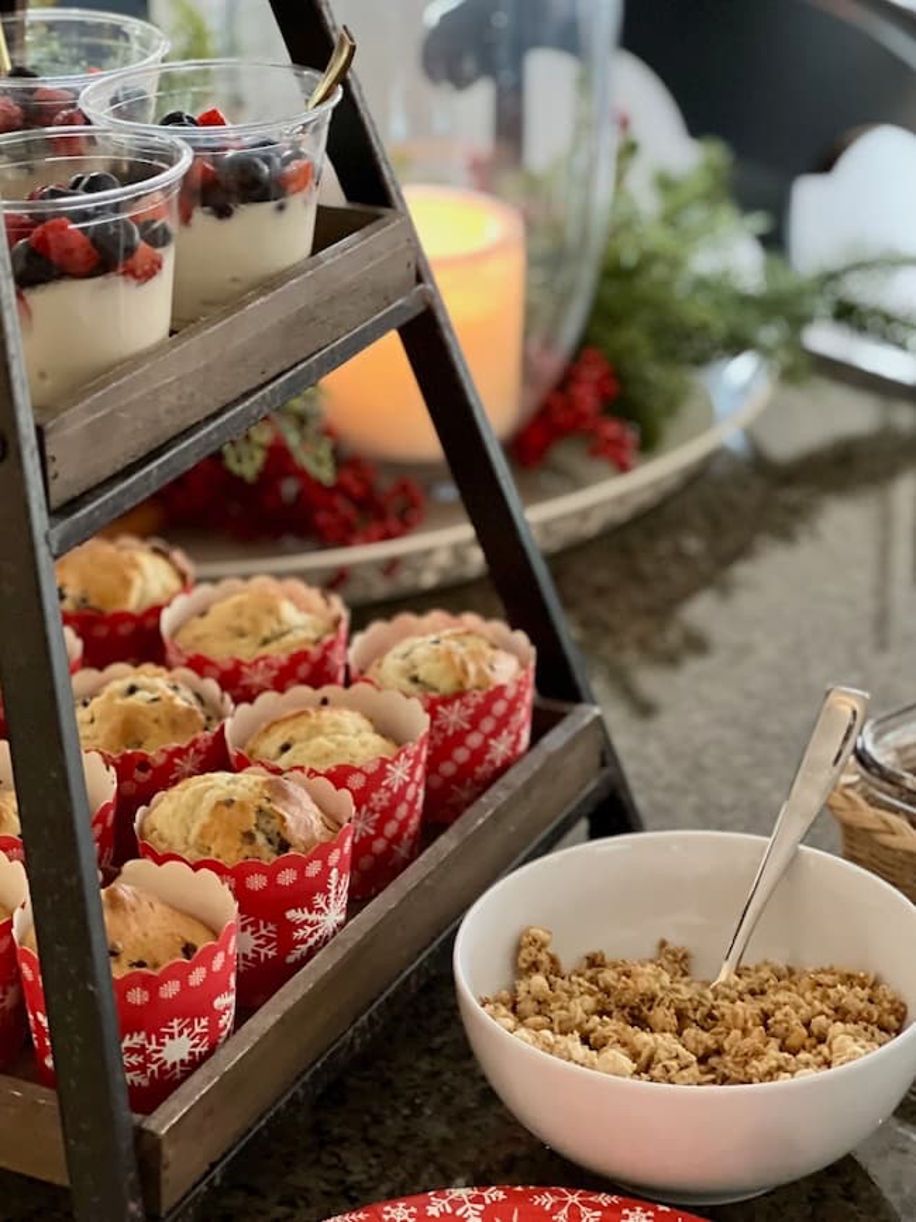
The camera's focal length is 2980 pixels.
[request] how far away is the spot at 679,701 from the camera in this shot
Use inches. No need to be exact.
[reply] around 53 inches
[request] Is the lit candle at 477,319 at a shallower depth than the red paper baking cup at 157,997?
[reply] no
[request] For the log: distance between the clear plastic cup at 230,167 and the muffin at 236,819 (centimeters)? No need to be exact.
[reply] around 22 centimeters
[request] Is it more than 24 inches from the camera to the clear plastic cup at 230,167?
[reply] yes
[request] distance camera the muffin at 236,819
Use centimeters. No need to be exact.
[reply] around 100 centimeters
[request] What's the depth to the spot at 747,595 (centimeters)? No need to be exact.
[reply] around 147 centimeters
